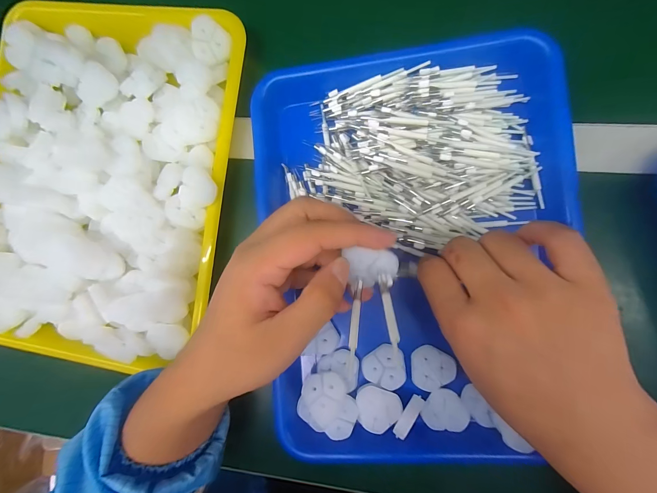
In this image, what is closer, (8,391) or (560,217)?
(560,217)

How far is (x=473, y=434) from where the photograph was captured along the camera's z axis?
0.782 ft

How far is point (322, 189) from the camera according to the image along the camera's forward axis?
0.879 feet

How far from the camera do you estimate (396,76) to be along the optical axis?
0.244 m

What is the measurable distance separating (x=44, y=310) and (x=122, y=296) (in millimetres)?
92

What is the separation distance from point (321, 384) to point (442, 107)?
9.64 inches

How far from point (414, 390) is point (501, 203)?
0.171m

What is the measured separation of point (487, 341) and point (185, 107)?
0.960 feet

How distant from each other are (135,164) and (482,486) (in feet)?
1.382

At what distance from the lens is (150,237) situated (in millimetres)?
264

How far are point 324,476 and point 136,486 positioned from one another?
162mm

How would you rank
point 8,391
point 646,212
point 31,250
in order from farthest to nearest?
point 8,391
point 31,250
point 646,212

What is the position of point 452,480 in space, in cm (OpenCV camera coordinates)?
(11.4, 21.5, 27.0)

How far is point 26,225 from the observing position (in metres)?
0.275

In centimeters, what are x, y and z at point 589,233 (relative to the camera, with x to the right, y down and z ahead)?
(24.4, -1.2, 27.4)

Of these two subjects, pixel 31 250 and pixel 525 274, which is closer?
pixel 525 274

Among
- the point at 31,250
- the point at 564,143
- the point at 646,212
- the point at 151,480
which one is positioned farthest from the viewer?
the point at 31,250

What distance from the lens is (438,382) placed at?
0.247 metres

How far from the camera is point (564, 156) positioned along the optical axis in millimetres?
223

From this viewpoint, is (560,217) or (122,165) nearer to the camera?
(560,217)

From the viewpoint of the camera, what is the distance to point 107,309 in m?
0.255

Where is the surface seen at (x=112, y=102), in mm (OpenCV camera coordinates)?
(-198, -132, 269)

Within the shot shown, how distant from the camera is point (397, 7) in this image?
1011mm
